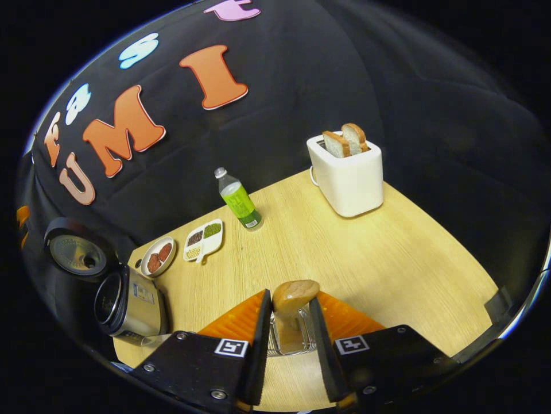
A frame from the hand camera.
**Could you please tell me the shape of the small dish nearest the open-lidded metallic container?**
Round

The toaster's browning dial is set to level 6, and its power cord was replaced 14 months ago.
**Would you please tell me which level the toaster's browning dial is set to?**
The toaster's browning dial is set to level 6.

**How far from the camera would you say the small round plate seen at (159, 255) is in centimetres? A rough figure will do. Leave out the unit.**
58

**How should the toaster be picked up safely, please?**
Let it cool, unplug it, and keep it upright

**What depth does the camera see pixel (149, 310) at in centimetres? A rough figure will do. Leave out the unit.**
29

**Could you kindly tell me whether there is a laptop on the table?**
No, there isn't.

